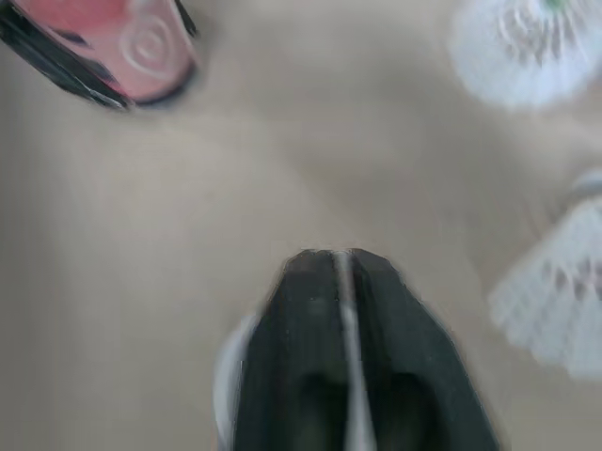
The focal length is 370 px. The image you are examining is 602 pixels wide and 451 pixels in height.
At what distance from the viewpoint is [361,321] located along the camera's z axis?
0.217ft

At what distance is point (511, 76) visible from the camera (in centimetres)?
19.1

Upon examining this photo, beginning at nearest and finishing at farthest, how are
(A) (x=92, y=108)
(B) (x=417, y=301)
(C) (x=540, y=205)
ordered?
(B) (x=417, y=301), (C) (x=540, y=205), (A) (x=92, y=108)

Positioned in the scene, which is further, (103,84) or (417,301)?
(103,84)

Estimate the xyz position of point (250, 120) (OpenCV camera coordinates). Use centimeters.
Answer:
(-2.7, -5.5, 19.2)

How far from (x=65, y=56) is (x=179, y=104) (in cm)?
5.5

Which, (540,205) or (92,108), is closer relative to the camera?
(540,205)

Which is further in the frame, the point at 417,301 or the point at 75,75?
the point at 75,75

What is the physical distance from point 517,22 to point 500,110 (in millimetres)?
57

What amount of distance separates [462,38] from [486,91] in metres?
0.039

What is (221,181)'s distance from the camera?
0.584ft

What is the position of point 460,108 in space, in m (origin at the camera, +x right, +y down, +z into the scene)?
(0.080, -0.060, 0.186)

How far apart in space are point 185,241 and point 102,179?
6.0 centimetres

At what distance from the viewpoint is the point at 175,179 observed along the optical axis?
18.1 cm

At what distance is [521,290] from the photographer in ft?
0.484

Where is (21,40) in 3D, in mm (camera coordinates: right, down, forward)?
(-131, -86, 168)

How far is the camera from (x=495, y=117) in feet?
0.597

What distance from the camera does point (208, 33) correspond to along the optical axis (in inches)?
8.68

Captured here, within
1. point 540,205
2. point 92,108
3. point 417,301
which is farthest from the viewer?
point 92,108

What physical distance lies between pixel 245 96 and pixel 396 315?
16.6 centimetres

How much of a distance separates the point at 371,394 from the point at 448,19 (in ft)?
0.732

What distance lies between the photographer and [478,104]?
0.186m

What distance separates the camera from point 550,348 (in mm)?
138
